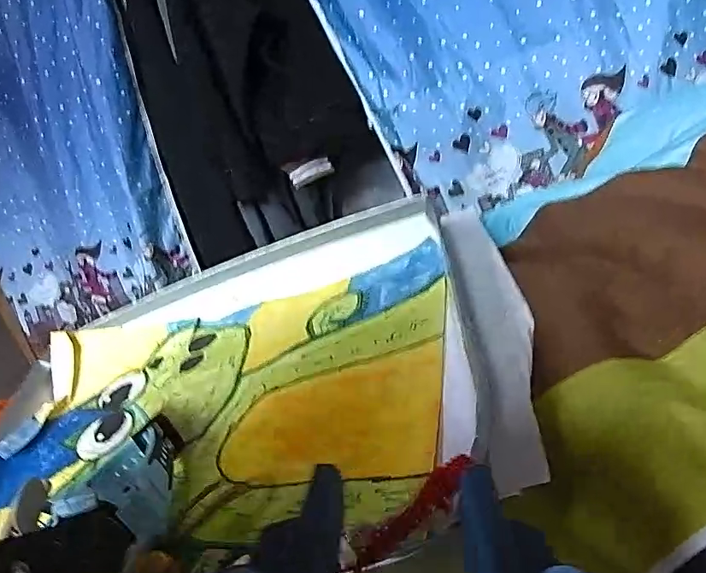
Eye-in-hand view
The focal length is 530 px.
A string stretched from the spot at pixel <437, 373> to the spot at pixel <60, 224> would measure 109.1 centimetres.
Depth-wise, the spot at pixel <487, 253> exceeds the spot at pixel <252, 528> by 9.5 centimetres.
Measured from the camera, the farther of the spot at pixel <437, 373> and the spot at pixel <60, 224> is the spot at pixel <60, 224>.
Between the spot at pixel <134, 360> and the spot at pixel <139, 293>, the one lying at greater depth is the spot at pixel <139, 293>.
